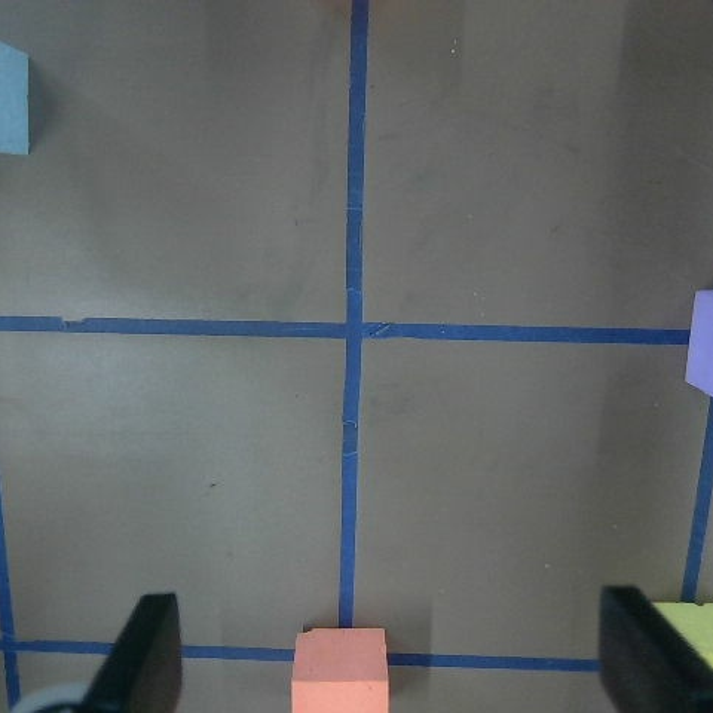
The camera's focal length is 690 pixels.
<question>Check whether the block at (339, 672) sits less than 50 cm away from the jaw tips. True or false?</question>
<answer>True</answer>
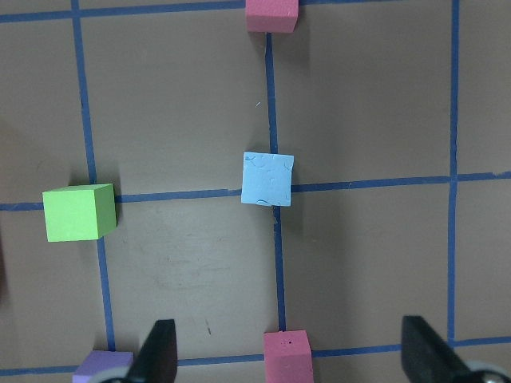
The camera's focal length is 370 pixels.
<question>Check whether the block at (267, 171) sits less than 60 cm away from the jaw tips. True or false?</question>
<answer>True</answer>
